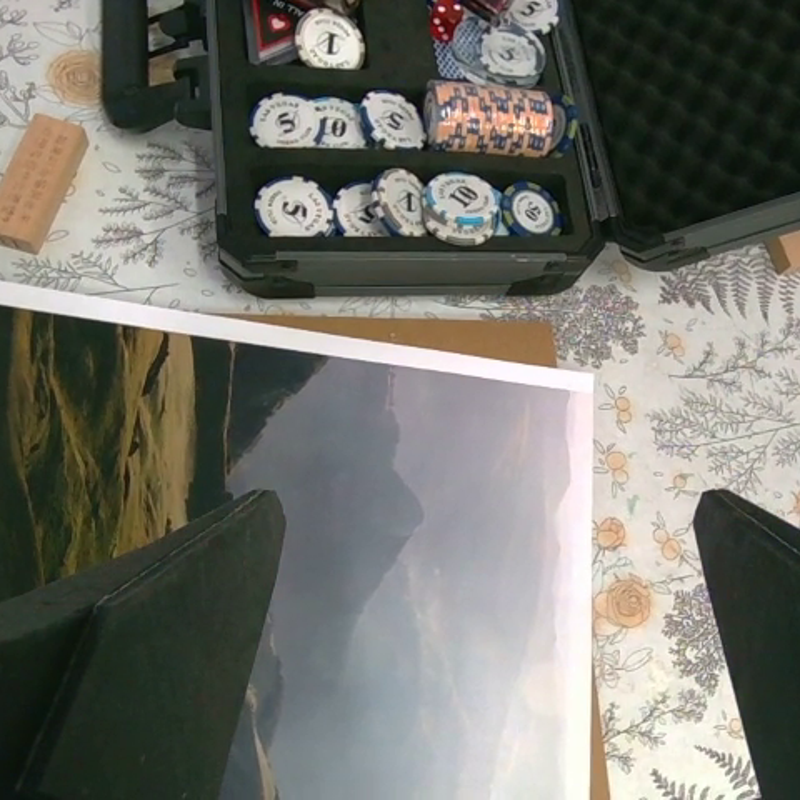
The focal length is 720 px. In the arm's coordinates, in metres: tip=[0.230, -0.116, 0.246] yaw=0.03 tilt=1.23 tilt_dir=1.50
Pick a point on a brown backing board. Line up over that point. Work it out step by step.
Brown backing board: at (460, 339)
Going straight down, the gripper lands at: (368, 593)
Gap right in the picture ≈ 0.043 m
Gap up in the picture ≈ 0.145 m
Picture right, in the arm's axes = (cos(yaw), sin(yaw)) = (cos(0.03), sin(0.03)) = (1.000, 0.030)
Picture up, in the arm's axes = (-sin(yaw), cos(yaw)) = (-0.030, 1.000)
Move = gap right × picture right + gap up × picture up = 0.043 × (1.000, 0.030) + 0.145 × (-0.030, 1.000) = (0.039, 0.146) m
Target = tip + move = (0.230, -0.116) + (0.039, 0.146) = (0.269, 0.030) m
Length of the move = √(0.039² + 0.146²) = 0.151 m
Lined up before the move (within 0.02 m)? 0.151 ≥ 0.02, so no
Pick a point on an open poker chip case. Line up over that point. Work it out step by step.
Open poker chip case: at (795, 119)
Going straight down, the gripper lands at: (368, 593)
Gap right in the picture ≈ 0.206 m
Gap up in the picture ≈ 0.252 m
Picture right, in the arm's axes = (cos(yaw), sin(yaw)) = (cos(0.03), sin(0.03)) = (1.000, 0.030)
Picture up, in the arm's axes = (-sin(yaw), cos(yaw)) = (-0.030, 1.000)
Move = gap right × picture right + gap up × picture up = 0.206 × (1.000, 0.030) + 0.252 × (-0.030, 1.000) = (0.198, 0.258) m
Target = tip + move = (0.230, -0.116) + (0.198, 0.258) = (0.428, 0.142) m
Length of the move = √(0.198² + 0.258²) = 0.325 m
Lined up before the move (within 0.02 m)? 0.325 ≥ 0.02, so no
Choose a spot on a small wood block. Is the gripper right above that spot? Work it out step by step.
Small wood block: at (34, 180)
Going straight down, the gripper lands at: (368, 593)
Gap right in the picture ≈ -0.187 m
Gap up in the picture ≈ 0.201 m
Picture right, in the arm's axes = (cos(yaw), sin(yaw)) = (cos(0.03), sin(0.03)) = (1.000, 0.030)
Picture up, in the arm's axes = (-sin(yaw), cos(yaw)) = (-0.030, 1.000)
Move = gap right × picture right + gap up × picture up = -0.187 × (1.000, 0.030) + 0.201 × (-0.030, 1.000) = (-0.193, 0.195) m
Target = tip + move = (0.230, -0.116) + (-0.193, 0.195) = (0.037, 0.079) m
Length of the move = √((-0.193)² + 0.195²) = 0.274 m
Lined up (within 0.02 m)? 0.274 ≥ 0.02, so no
